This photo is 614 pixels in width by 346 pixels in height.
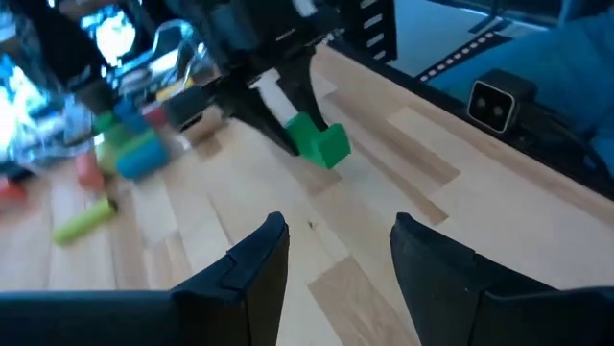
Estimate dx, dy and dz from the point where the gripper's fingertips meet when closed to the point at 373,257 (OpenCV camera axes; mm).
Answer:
(44, 50, 154)

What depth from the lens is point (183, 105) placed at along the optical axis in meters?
0.240

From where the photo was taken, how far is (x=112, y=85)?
1.650 ft

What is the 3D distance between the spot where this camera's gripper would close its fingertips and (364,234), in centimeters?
17.8

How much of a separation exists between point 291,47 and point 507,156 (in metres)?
0.224

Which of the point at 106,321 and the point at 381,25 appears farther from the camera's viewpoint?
the point at 381,25

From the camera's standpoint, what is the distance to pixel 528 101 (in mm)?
267

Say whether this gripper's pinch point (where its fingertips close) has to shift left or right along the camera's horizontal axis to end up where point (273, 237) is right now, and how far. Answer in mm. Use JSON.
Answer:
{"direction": "left", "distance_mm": 20}

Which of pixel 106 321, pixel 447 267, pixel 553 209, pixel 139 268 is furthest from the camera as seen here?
pixel 139 268

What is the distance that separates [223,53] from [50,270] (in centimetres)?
33.2

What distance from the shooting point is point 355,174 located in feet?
1.070

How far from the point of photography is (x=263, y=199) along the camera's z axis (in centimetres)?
34.0

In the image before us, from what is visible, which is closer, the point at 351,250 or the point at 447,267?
the point at 447,267

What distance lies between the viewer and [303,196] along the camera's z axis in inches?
12.85

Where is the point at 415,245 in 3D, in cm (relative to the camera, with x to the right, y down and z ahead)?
(2.8, 1.9, 8.3)

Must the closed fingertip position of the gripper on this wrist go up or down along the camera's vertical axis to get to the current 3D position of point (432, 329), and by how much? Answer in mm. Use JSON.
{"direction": "down", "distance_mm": 19}

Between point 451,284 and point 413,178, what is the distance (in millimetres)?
247

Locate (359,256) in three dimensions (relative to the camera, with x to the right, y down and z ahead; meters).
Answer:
(0.043, 0.069, 0.268)

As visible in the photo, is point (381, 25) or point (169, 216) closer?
point (169, 216)

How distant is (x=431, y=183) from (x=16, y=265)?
0.496 m

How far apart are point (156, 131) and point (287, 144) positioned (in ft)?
0.923

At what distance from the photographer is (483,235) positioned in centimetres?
24.9

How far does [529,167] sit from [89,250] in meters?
0.474

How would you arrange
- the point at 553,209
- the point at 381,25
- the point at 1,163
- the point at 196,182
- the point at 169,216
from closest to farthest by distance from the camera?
the point at 553,209 < the point at 169,216 < the point at 196,182 < the point at 1,163 < the point at 381,25

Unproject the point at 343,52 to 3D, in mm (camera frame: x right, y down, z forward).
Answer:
(53, -195, 488)

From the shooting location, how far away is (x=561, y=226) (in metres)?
0.237

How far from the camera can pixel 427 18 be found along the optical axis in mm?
2102
